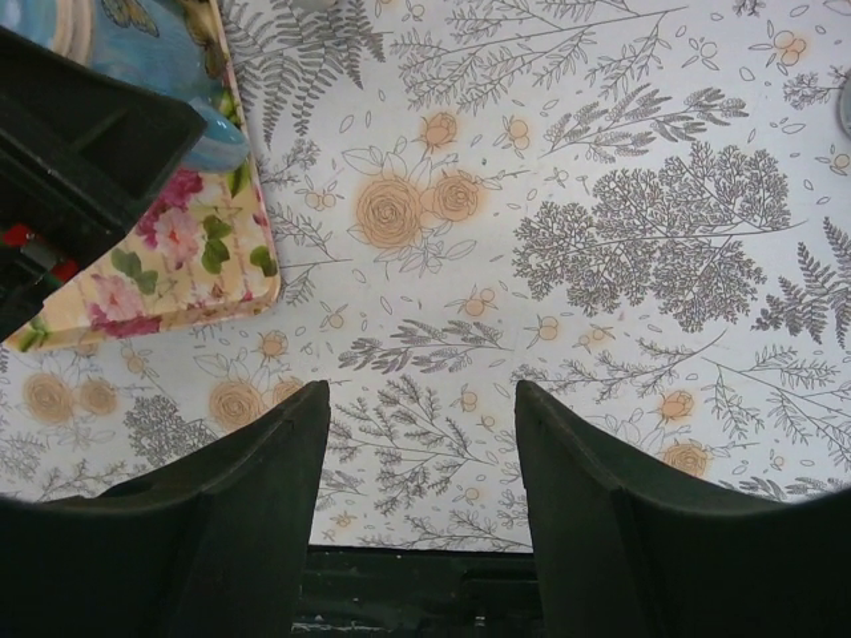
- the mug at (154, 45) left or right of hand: Left
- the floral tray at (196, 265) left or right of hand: Left
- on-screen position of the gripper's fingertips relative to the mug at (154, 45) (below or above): Below
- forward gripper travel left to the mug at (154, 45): 171 millimetres
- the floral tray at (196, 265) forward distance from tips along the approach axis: 164 millimetres
